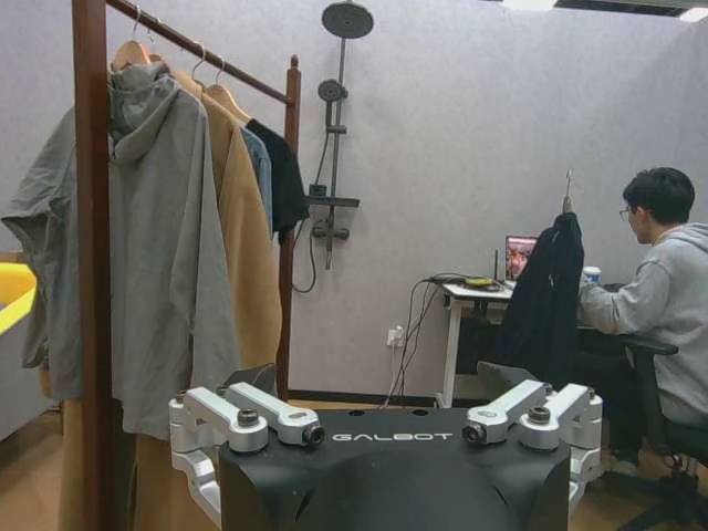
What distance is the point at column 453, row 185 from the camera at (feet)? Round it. 8 ft
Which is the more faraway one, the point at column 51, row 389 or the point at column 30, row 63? The point at column 30, row 63
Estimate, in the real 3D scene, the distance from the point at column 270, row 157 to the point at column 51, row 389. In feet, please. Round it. 2 ft
